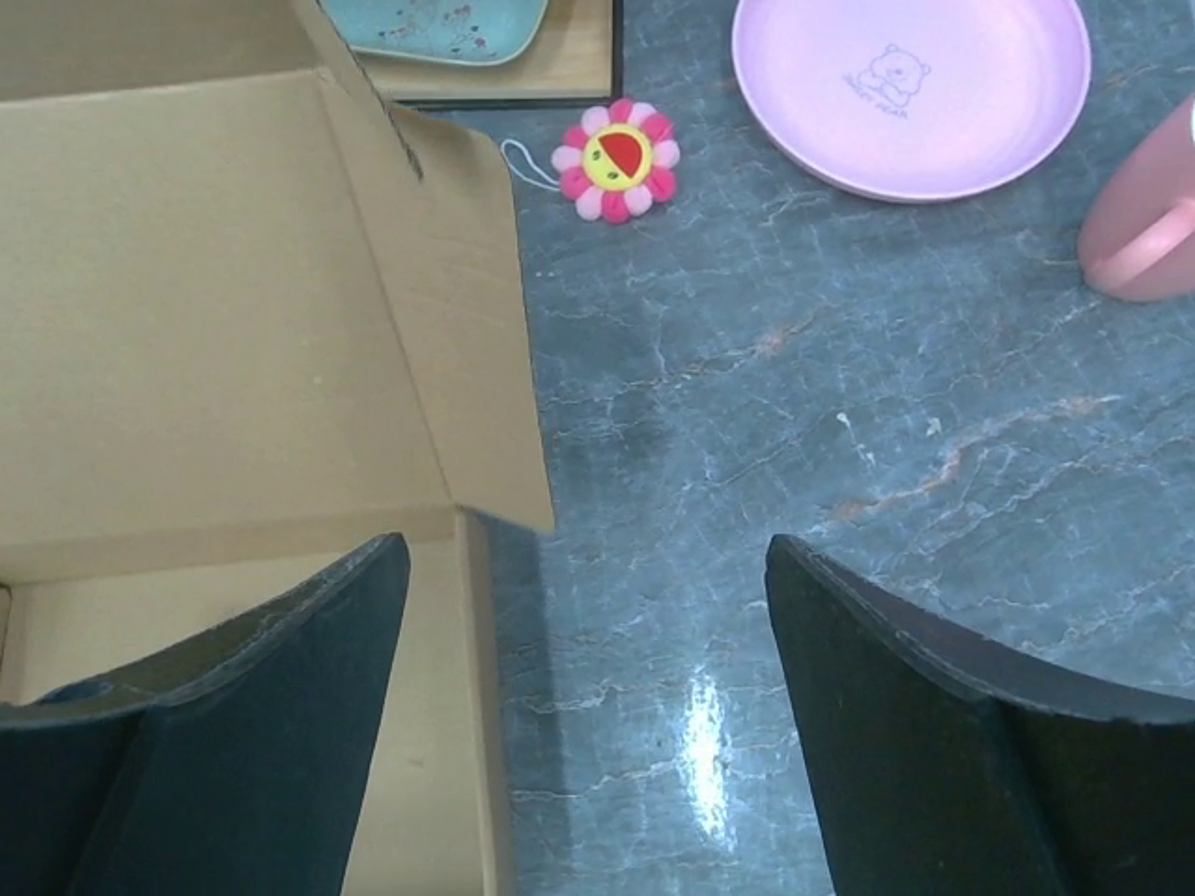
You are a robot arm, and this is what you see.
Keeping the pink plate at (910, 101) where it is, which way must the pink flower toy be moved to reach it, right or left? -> Right.
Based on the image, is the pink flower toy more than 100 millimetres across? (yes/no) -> No.
